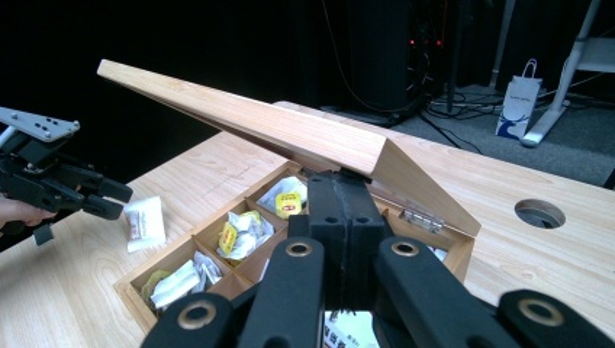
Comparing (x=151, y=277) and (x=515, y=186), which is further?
(x=515, y=186)

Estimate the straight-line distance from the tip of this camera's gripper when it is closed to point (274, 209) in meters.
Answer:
0.25

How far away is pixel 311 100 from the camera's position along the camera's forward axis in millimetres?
1715

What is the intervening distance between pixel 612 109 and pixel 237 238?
7.252 feet

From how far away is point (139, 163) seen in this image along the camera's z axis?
106.0cm

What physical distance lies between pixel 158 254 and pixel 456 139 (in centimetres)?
164.3

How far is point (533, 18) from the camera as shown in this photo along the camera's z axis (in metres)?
1.65

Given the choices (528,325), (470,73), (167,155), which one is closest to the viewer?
(528,325)

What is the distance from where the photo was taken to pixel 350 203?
87 mm

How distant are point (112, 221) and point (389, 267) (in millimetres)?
517

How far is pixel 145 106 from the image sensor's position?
1024mm

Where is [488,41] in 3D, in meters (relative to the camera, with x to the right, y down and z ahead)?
(1.114, -0.816, 1.924)

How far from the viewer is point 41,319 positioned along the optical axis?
35.3 cm

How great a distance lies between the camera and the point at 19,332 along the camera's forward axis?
1.130 feet

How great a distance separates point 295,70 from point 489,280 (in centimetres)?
142.7

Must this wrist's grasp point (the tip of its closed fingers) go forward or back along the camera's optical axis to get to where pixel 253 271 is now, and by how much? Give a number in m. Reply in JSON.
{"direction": "forward", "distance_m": 0.177}

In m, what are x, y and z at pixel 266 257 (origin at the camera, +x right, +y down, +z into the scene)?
(-0.039, 0.079, 0.299)

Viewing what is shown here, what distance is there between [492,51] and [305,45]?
4.027ft

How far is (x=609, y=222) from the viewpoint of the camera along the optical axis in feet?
1.14

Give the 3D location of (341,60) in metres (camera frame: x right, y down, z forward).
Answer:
(0.191, -0.628, 1.737)

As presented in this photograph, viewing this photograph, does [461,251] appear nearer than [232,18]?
Yes

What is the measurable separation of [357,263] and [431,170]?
16.61 inches

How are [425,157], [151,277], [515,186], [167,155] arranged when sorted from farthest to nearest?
[167,155] → [425,157] → [515,186] → [151,277]

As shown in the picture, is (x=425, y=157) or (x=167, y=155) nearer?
(x=425, y=157)

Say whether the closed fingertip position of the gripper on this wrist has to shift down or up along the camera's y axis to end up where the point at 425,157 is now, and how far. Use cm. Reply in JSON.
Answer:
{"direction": "up", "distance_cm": 3.3}

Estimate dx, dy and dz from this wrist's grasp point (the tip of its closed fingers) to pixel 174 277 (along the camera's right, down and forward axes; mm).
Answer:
(-128, 87, 170)

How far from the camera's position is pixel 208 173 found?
0.54 metres
